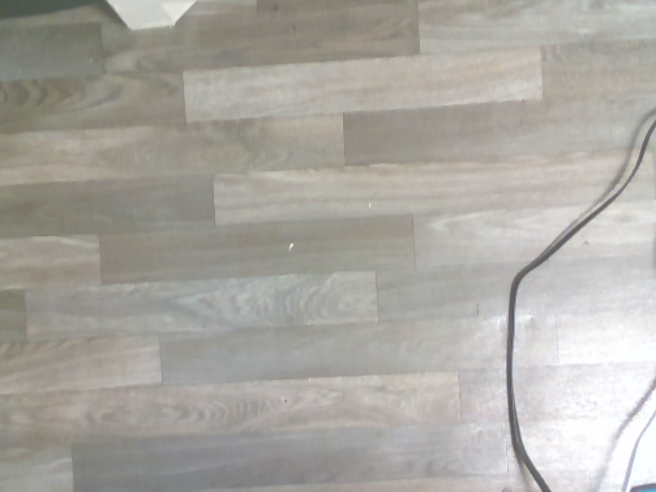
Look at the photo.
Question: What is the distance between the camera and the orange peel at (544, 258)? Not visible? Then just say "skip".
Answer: skip

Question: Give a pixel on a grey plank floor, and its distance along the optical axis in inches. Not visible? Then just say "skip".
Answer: (270, 295), 38.6 in

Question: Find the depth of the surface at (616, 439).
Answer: 38.4 in

